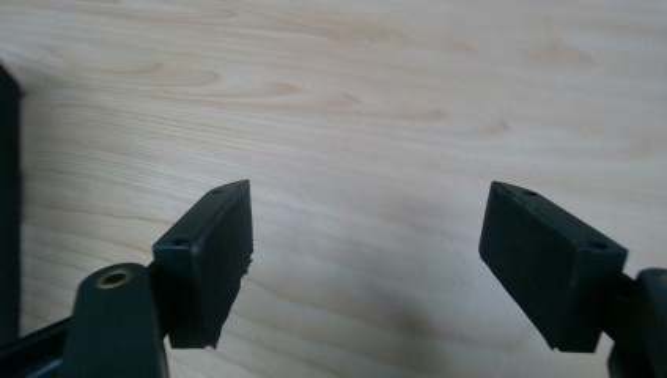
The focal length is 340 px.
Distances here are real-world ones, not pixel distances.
est. distance point [189, 274] to point [626, 60]: 25 cm
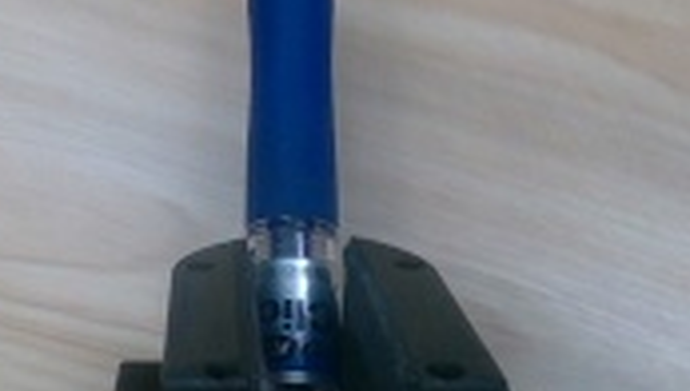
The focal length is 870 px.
est. distance point [672, 57] to point [440, 29]: 4 cm
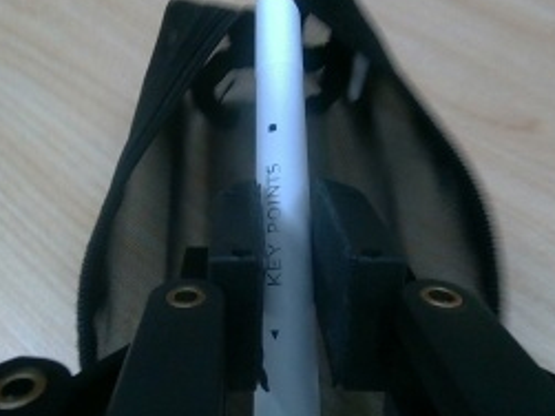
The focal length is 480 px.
est. distance point [208, 295] to point [491, 5]: 22 cm
